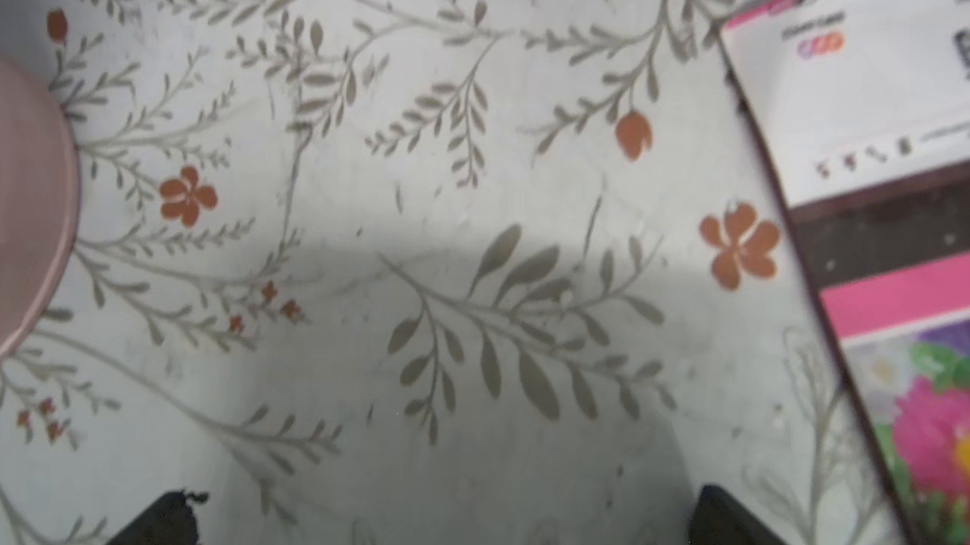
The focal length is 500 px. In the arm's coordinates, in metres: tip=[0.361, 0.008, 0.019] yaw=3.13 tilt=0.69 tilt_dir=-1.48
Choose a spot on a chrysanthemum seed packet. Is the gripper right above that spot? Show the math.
Chrysanthemum seed packet: at (942, 76)
Spot straight below the gripper: (436, 500)
Error right in the picture: about 0.110 m
Error up in the picture: about 0.082 m
Picture right, in the arm's axes = (cos(yaw), sin(yaw)) = (cos(3.13), sin(3.13)) = (-1.000, 0.012)
Picture up, in the arm's axes = (-sin(yaw), cos(yaw)) = (-0.012, -1.000)
Move = error right * picture right + error up * picture up = 0.110 * (-1.000, 0.012) + 0.082 * (-0.012, -1.000) = (-0.111, -0.081) m
New position = tip + move = (0.361, 0.008) + (-0.111, -0.081) = (0.250, -0.073) m
Length of the move = sqrt((-0.111)^2 + (-0.081)^2) = 0.137 m
Lined up (within 0.02 m)? 0.137 >= 0.02, so no
